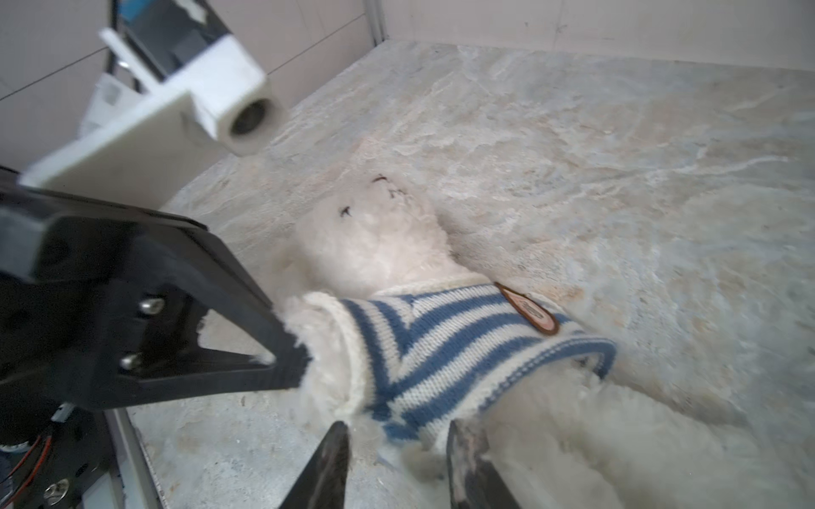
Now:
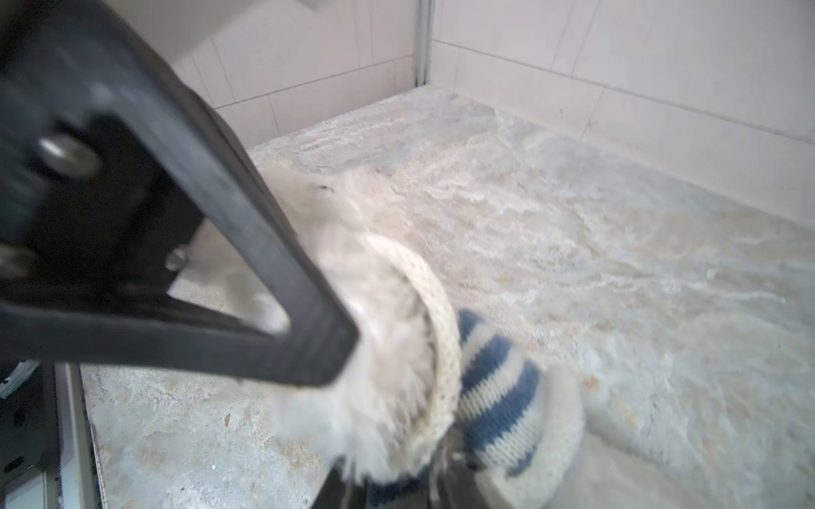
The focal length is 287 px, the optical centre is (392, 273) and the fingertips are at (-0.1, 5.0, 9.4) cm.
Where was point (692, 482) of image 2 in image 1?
[682, 363]
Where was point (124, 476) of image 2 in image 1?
[168, 463]
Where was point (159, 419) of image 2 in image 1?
[188, 412]
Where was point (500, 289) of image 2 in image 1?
[477, 227]
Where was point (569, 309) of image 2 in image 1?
[548, 228]
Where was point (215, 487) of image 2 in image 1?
[242, 456]
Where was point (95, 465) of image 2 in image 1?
[145, 458]
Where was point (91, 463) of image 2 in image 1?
[141, 458]
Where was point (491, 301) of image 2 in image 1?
[469, 240]
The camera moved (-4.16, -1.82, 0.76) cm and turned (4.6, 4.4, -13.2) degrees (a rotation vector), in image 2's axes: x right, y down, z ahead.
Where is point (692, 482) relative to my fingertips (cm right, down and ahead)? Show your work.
In image 1: (682, 363)
Lens distortion: small
Corrected for the turn = (682, 363) rotated by (-4.6, -4.4, 13.2) degrees = (621, 442)
Shift in x = 621 − 692 = -71 px
Pixels from centre = 621 − 392 = 229 px
Depth = (focal length × move right − pixels from centre × move ahead) / shift = (287 × (-4.16) − 229 × 0.76) / (-71) = (-1193.92 − 174.04) / (-71) = -1367.96 / (-71) = 19.3 cm
Right of the camera ≈ 20.3 cm
Down from the camera ≈ 13.1 cm
From the fingertips = (right, down, depth) − fingertips = (20.3, 13.1, 19.3) − (-0.1, 5.0, 9.4) = (20.4, 8.1, 9.9) cm
Would closing now pinch that exact spot? no
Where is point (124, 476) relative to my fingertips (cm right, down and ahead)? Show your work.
In image 1: (168, 463)
Lens distortion: small, but non-square pixels can throw off triangulation
Depth by eye ≈ 20.1 cm
Right of the camera ≈ -18.9 cm
Down from the camera ≈ 13.3 cm
From the fingertips = (right, down, depth) − fingertips = (-18.9, 13.3, 20.1) − (-0.1, 5.0, 9.4) = (-18.8, 8.3, 10.7) cm
Would closing now pinch that exact spot? no
